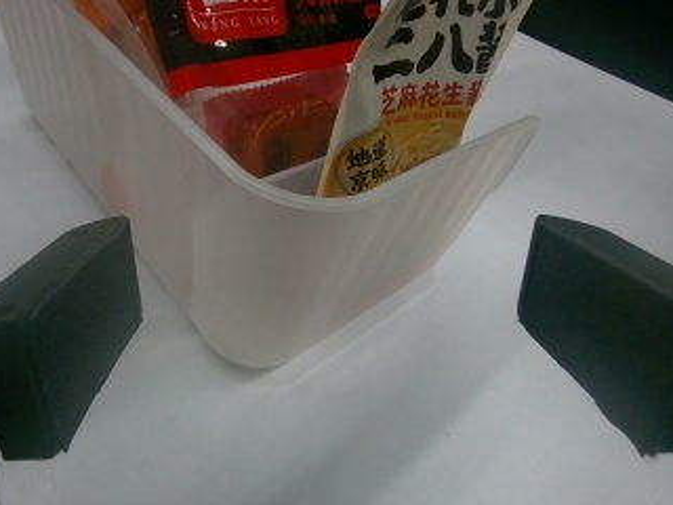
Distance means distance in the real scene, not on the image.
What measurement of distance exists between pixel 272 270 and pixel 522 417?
5.08 inches

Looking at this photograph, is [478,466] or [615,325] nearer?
[615,325]

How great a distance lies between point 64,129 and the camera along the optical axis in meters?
0.197

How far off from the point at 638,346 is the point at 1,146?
0.272m

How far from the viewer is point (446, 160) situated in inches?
5.22

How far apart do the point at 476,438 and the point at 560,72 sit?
0.505 meters

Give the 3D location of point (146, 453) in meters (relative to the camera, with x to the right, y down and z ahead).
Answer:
(-0.060, 0.063, 0.139)

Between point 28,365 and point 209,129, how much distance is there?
0.119m

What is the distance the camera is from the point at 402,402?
7.01 inches

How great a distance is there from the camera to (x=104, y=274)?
3.22 inches

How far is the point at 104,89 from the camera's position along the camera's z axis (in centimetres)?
14.0

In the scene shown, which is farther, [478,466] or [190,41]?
[478,466]

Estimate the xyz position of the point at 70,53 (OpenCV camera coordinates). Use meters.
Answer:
(-0.092, -0.069, 0.150)

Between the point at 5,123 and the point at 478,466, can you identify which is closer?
the point at 478,466

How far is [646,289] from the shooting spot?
7.3cm

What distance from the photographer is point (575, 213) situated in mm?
319

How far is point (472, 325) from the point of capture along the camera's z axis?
0.714ft

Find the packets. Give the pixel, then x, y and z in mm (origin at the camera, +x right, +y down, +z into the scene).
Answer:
(402, 95), at (21, -51, 150)
